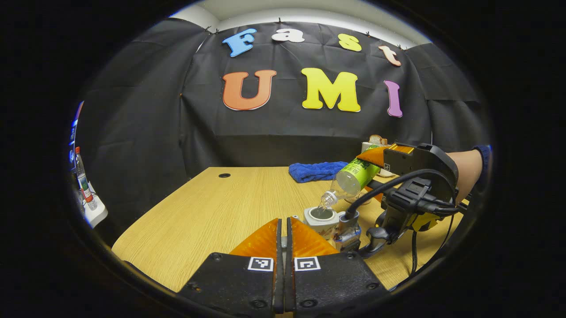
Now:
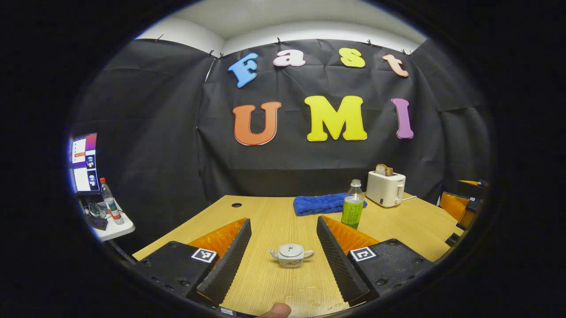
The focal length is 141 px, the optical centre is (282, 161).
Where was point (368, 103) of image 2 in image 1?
[362, 81]
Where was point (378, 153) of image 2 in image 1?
[370, 126]
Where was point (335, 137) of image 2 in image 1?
[330, 106]
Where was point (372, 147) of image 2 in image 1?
[364, 120]
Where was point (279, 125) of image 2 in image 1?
[273, 91]
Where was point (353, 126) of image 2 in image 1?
[347, 98]
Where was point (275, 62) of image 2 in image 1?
[273, 37]
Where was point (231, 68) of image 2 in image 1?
[225, 40]
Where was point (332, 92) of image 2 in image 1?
[329, 67]
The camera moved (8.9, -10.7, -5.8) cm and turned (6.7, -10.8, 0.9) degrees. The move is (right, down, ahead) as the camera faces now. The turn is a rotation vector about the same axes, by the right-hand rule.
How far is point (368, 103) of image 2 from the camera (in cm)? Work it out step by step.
Match in image 1: (362, 81)
Lens distortion: too large to triangulate
Estimated depth ≈ 62.7 cm
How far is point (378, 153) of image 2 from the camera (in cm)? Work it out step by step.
Match in image 1: (370, 126)
Lens distortion: too large to triangulate
Estimated depth ≈ 63.4 cm
